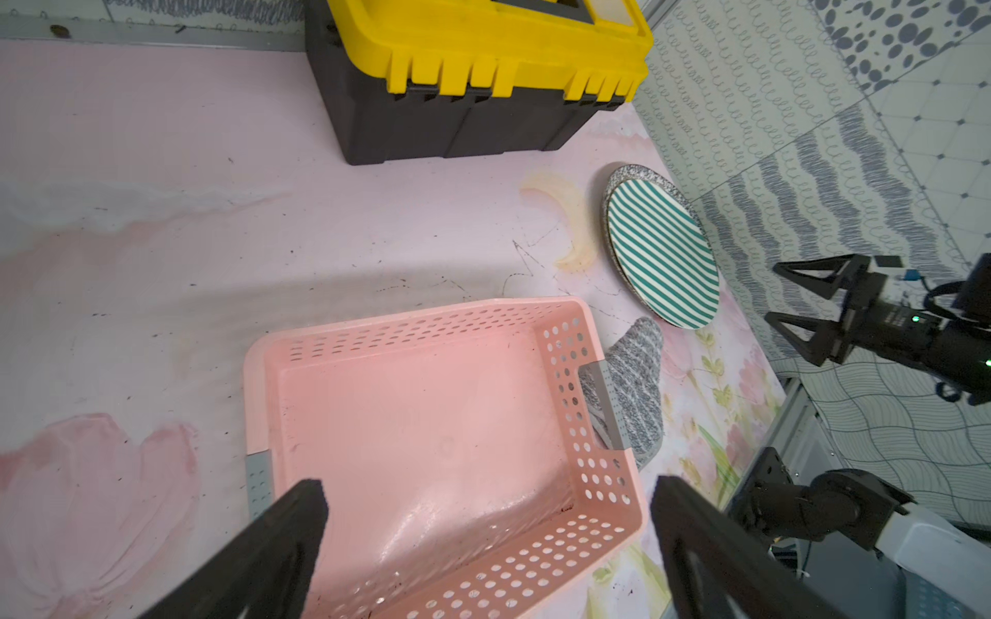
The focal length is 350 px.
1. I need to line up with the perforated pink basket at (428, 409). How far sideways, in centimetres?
5.7 cm left.
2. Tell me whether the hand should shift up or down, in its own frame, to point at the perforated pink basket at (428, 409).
Down.
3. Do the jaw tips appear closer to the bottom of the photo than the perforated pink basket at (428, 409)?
Yes.
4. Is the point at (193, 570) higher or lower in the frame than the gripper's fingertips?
Lower.
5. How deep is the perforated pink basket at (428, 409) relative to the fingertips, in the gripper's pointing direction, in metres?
0.185 m.
